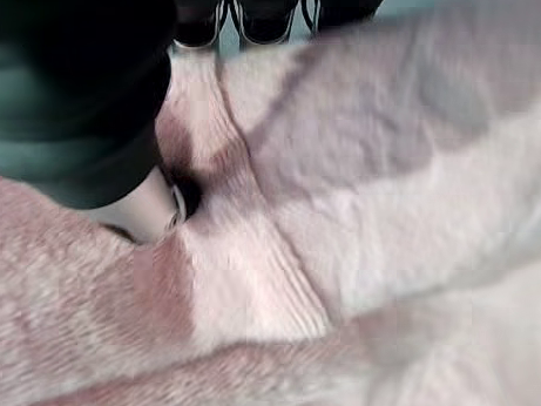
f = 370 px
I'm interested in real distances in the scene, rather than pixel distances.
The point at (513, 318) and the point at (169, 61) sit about 14 centimetres from each other.
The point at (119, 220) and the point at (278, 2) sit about 7 centimetres from each other.
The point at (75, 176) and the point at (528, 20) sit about 16 centimetres from each other.
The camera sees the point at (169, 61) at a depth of 7 centimetres.
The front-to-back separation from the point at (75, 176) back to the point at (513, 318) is 7 centimetres.
